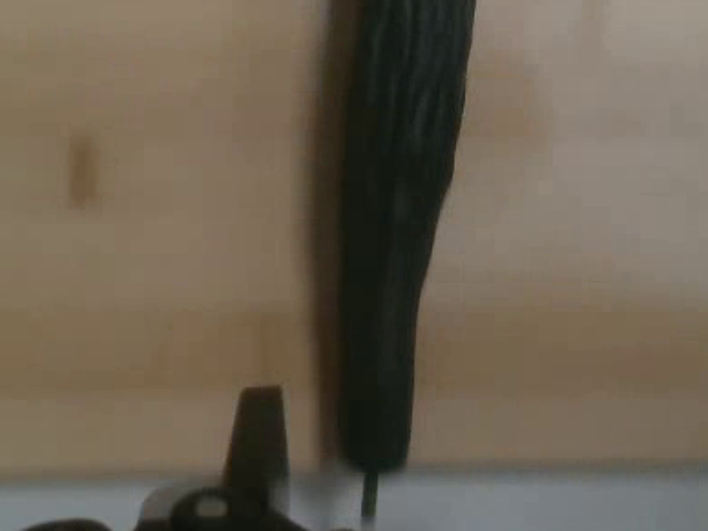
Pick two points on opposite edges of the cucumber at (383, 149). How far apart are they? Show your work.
Physical size: about 3.2 cm
Edges: (341, 147), (454, 154)
Size in pixels = sqrt((454 - 341)^2 + (154 - 147)^2) = 113 px
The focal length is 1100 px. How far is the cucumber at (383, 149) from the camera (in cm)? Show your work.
Depth = focal length * physical size / size in pixels = 1100 * 3.2 / 113 = 31.2 cm
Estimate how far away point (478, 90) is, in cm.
32.9
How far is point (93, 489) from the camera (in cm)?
29.5
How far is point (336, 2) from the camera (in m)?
0.33
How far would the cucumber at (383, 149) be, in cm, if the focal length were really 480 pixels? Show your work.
Depth = focal length * physical size / size in pixels = 480 * 3.2 / 113 = 13.6 cm
